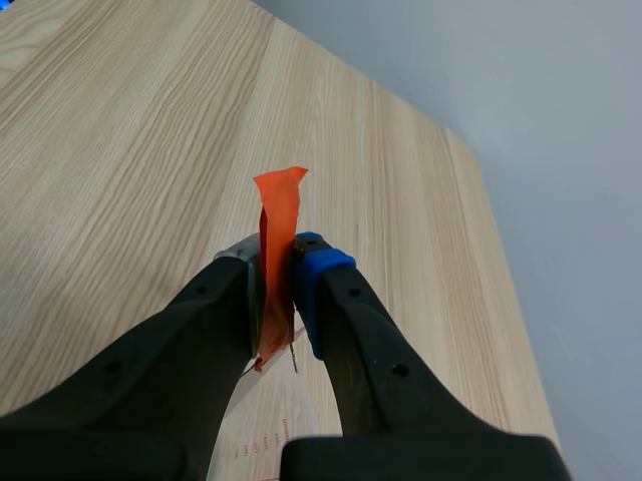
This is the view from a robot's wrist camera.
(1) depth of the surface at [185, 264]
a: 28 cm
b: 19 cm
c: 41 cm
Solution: a: 28 cm
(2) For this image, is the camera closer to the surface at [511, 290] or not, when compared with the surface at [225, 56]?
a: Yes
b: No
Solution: b: No
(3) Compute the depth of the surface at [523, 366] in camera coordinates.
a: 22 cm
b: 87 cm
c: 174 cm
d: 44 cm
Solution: d: 44 cm
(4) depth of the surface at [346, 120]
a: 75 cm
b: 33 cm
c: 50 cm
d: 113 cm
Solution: c: 50 cm
